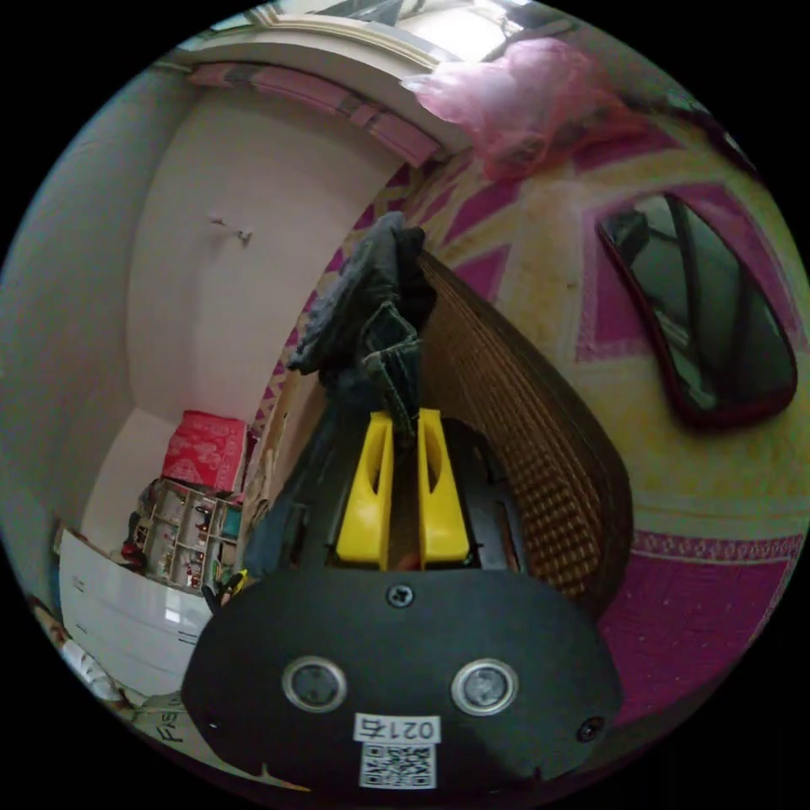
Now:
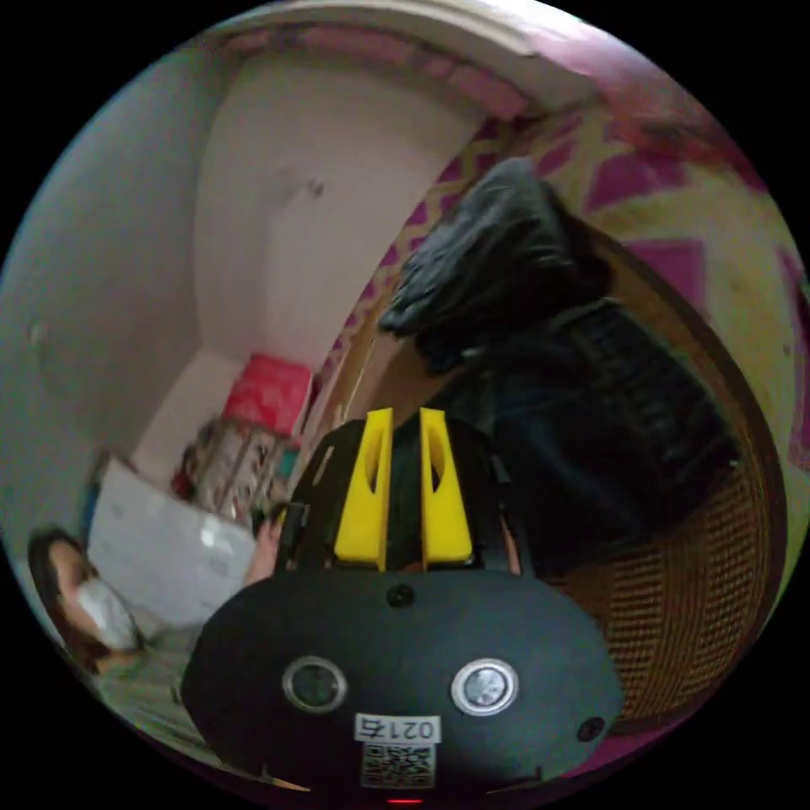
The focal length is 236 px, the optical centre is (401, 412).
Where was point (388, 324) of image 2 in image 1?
[293, 363]
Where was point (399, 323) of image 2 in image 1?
[300, 361]
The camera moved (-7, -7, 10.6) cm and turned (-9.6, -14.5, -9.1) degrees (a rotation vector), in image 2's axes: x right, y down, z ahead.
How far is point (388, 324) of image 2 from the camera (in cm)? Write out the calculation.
In image 1: (293, 363)
Lens distortion: too large to triangulate
Depth ≈ 47.2 cm
